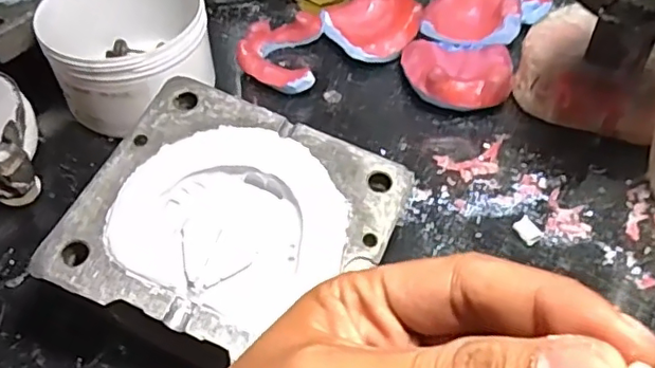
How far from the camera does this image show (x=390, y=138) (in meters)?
0.36

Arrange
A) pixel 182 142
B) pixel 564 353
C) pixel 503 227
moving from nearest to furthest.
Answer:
pixel 564 353 < pixel 182 142 < pixel 503 227

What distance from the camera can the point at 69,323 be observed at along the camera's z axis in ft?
0.91

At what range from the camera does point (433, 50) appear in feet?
1.26

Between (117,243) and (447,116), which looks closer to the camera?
(117,243)

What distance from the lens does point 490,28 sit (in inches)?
15.80

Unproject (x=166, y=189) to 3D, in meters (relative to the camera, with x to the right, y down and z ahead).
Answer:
(-0.070, 0.002, 0.261)

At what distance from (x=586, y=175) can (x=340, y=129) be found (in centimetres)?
14.2

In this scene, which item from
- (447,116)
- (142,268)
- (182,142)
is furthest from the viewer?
(447,116)

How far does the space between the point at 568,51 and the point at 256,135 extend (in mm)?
193

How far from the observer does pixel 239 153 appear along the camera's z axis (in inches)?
10.84

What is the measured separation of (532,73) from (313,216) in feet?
0.57

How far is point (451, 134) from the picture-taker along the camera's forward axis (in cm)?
35.9

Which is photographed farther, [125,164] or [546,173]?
[546,173]

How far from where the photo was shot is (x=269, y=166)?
0.27 meters

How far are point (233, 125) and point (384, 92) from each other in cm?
13.4

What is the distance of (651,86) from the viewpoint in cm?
32.8

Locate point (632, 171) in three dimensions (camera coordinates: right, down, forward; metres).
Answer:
(0.170, -0.007, 0.339)

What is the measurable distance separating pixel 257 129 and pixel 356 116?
10.2 centimetres

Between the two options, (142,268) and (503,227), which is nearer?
(142,268)

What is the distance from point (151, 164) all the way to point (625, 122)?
0.857ft

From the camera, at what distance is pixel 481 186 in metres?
0.33

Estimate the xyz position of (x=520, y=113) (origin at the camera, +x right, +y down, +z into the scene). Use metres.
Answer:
(0.118, -0.043, 0.372)
